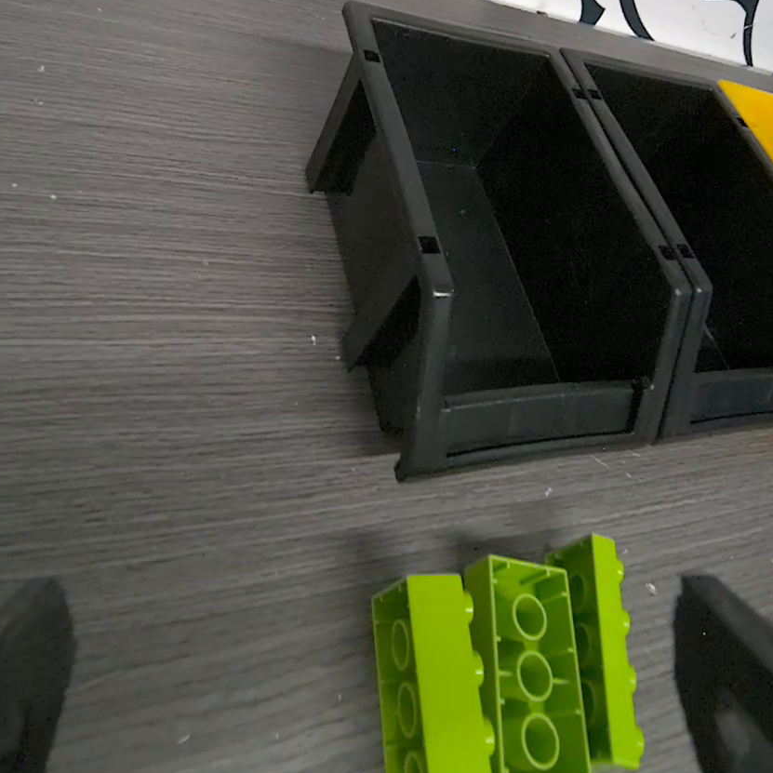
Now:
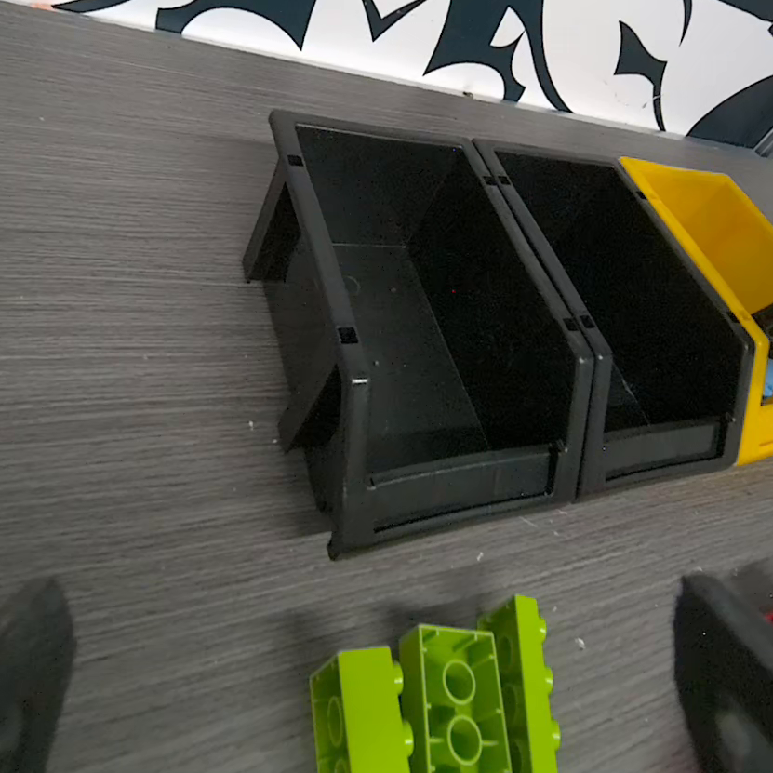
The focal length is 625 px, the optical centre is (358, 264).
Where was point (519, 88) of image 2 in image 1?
[598, 10]
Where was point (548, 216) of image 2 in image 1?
[638, 139]
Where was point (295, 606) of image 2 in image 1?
[357, 525]
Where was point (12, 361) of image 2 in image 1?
[70, 256]
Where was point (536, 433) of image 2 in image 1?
[617, 367]
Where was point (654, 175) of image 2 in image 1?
[756, 102]
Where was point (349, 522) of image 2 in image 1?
[421, 443]
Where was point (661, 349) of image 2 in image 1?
[754, 290]
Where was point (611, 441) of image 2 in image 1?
[698, 382]
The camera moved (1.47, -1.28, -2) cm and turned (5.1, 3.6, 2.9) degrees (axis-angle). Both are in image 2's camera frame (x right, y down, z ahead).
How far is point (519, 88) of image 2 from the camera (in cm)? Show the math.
In image 1: (598, 10)
Lens distortion: small, but non-square pixels can throw off triangulation
Estimated depth: about 67.0 cm
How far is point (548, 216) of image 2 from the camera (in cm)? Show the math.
In image 1: (638, 139)
Lens distortion: small, but non-square pixels can throw off triangulation
Estimated depth: about 41.3 cm
